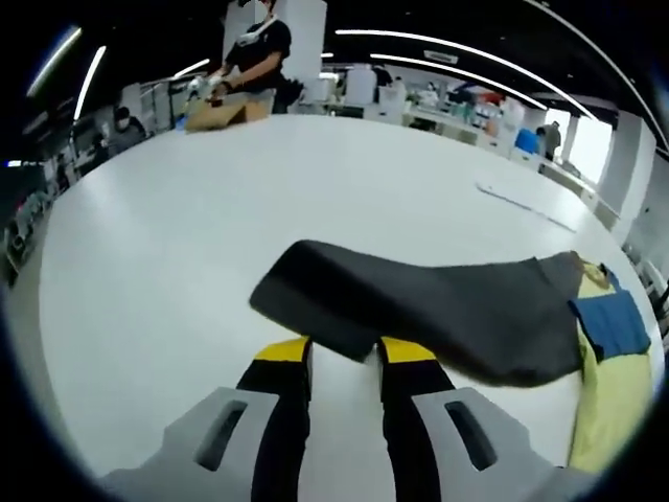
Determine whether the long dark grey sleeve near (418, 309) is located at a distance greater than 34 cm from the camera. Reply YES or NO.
NO

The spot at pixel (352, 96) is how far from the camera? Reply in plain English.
The depth is 195.4 cm.

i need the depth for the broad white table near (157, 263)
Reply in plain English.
Approximately 16.3 cm.

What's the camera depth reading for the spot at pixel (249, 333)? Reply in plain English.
Close to 12.7 cm.

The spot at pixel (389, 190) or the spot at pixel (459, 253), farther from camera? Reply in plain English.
The spot at pixel (389, 190), it's more distant.

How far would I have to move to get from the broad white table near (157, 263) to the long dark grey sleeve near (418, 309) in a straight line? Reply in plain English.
Straight line: 23.9 cm.

